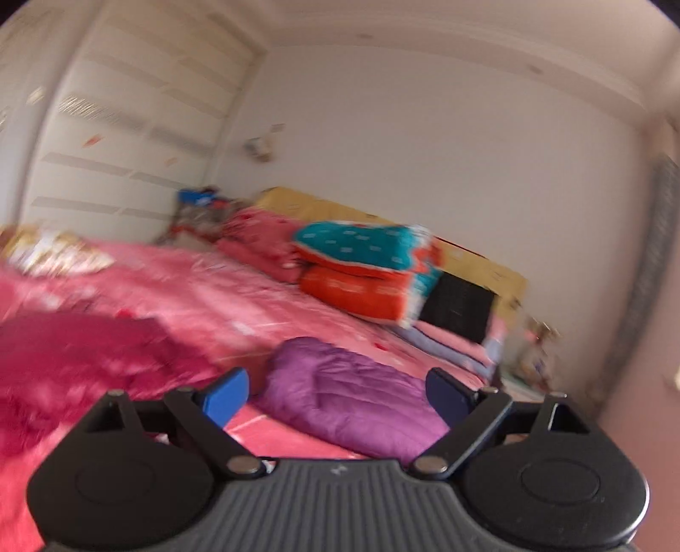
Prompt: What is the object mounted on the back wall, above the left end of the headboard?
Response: It looks like a small wall lamp.

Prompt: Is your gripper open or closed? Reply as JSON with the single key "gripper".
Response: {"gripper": "open"}

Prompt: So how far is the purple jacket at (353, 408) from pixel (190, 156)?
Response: 9 ft

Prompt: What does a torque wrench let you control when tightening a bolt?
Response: How much torque is applied

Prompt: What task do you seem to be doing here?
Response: Tidying or folding clothes on a bed

